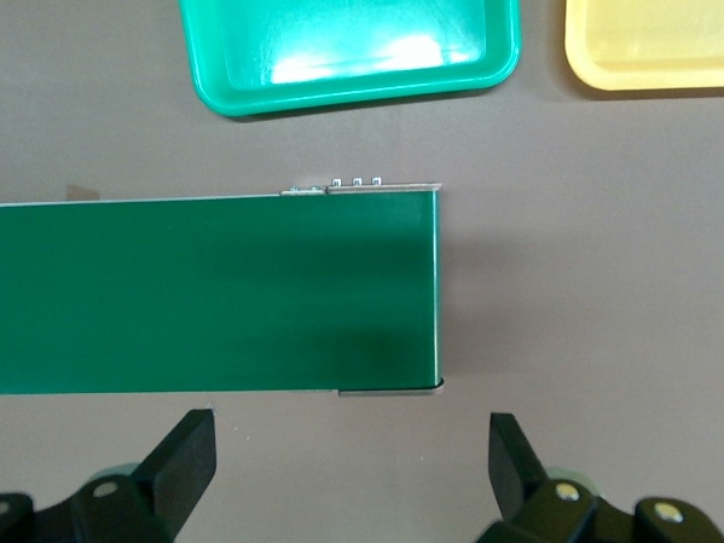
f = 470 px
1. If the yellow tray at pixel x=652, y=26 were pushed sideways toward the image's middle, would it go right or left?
Left.
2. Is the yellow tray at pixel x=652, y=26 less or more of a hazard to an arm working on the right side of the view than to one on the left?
More.
